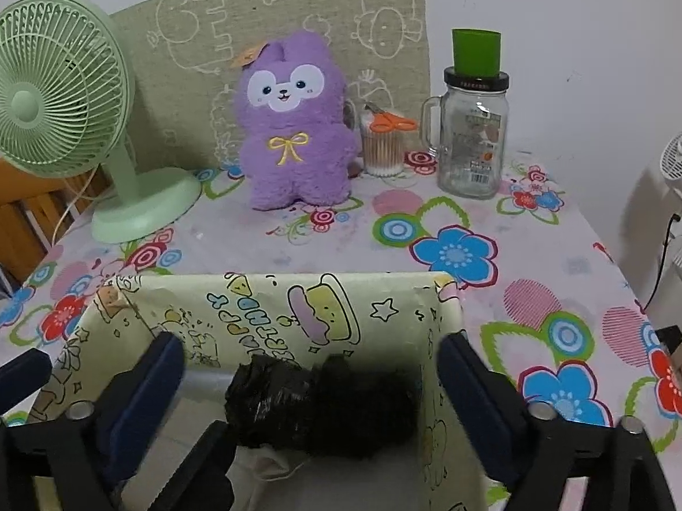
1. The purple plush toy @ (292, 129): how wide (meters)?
About 0.123m.
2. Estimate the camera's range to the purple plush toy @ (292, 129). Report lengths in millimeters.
About 373mm.
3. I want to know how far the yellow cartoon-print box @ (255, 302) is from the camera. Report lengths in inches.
About 7.1in.
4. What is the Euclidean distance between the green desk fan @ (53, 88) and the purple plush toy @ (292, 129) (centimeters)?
About 25.8cm.
